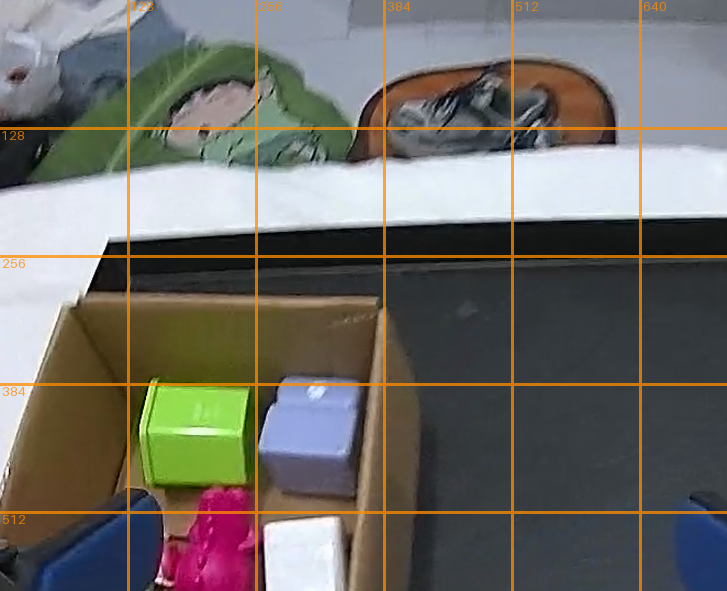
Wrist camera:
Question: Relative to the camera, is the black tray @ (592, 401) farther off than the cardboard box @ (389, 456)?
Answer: yes

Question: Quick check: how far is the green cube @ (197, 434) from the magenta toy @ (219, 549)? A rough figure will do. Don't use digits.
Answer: fifty-six millimetres

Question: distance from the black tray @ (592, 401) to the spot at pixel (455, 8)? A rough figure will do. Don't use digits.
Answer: one thousand two hundred four millimetres

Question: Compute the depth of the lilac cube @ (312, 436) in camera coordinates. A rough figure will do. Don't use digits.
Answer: three hundred seventy-six millimetres

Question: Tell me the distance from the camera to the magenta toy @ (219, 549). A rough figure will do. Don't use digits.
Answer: three hundred sixty-two millimetres

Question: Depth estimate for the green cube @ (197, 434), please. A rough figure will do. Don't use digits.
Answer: three hundred eighty millimetres

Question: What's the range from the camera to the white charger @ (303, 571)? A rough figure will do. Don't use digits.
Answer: three hundred fifty-five millimetres

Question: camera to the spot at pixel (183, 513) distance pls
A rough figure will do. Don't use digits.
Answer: four hundred two millimetres

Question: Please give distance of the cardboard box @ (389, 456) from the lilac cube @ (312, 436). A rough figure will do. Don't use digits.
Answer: fifty-five millimetres

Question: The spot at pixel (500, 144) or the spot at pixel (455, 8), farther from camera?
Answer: the spot at pixel (455, 8)

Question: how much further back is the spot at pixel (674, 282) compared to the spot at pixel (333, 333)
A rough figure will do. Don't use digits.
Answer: eighty-five millimetres

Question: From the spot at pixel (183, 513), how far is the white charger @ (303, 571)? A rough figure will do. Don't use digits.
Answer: eighty-one millimetres

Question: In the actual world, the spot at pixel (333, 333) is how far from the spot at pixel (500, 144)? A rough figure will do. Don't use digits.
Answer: eight hundred seven millimetres

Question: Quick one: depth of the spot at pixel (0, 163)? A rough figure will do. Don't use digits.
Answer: one thousand two hundred fifty-eight millimetres

